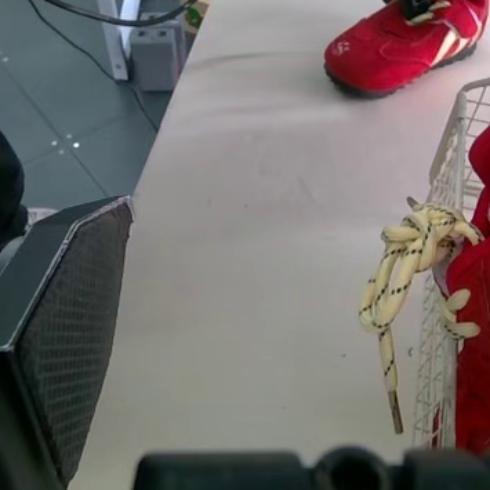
The longest visible dimension of the shoe at <385, 50> is 14.9 cm.
The true width of the shoe at <385, 50> is 6.5 cm.
Relative to the camera, the shoe at <385, 50> sits at a depth of 42.5 cm.
